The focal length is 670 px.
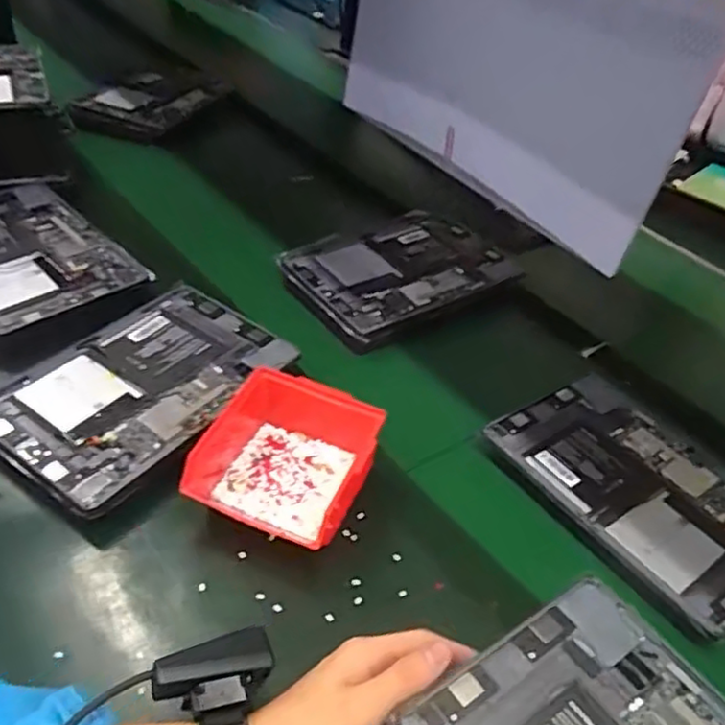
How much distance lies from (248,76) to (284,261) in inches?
35.89

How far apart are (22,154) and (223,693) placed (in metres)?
0.724

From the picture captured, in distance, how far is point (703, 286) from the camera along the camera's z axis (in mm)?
949

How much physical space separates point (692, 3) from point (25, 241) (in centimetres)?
69.5

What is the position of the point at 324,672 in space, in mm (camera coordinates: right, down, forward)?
(-22, 185, 380)

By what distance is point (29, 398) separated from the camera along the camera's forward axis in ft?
1.908

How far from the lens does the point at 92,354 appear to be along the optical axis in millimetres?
633

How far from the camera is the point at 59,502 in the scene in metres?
0.508

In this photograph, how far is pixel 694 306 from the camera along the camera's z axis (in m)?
0.968

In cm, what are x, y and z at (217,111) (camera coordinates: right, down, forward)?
(-22.3, -37.6, 108.5)

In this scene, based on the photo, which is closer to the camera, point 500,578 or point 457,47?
point 500,578

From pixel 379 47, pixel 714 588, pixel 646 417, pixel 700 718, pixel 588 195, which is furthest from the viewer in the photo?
pixel 379 47

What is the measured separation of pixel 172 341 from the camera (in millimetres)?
658

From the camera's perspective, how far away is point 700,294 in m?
0.955

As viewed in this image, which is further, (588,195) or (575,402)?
(588,195)

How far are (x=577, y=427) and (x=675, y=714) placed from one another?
1.010 feet

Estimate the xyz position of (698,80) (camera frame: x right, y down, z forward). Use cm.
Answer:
(30.0, -24.7, 64.1)

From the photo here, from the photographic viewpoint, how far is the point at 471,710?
360mm

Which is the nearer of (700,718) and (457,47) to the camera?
(700,718)

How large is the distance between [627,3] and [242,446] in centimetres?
52.2

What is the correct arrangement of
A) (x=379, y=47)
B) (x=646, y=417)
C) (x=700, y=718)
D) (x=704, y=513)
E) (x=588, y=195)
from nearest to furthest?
(x=700, y=718) → (x=704, y=513) → (x=646, y=417) → (x=588, y=195) → (x=379, y=47)

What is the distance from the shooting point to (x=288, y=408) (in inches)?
24.55

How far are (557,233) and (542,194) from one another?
0.047m
